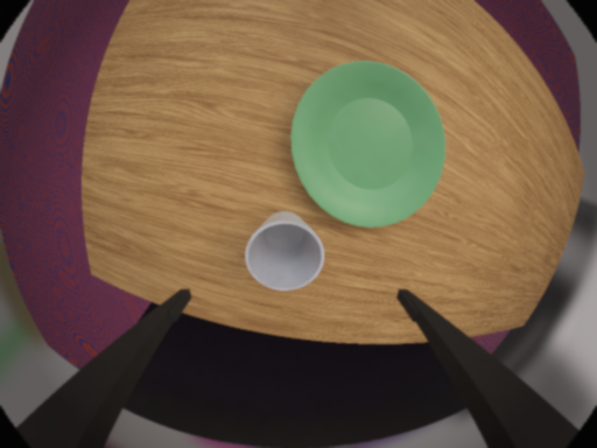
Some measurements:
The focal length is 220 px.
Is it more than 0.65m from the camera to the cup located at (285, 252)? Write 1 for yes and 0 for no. 0
